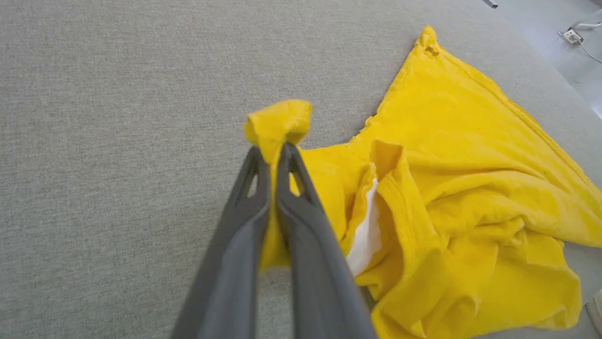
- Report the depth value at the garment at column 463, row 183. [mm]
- 262 millimetres
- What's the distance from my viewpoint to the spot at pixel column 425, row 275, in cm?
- 20.7 centimetres
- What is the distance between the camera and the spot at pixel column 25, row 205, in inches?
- 6.3 inches
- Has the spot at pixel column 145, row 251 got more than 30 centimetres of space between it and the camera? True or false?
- false
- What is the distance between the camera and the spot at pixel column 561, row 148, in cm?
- 42.0 centimetres
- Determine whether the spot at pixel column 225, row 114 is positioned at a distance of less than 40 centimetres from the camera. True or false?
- true
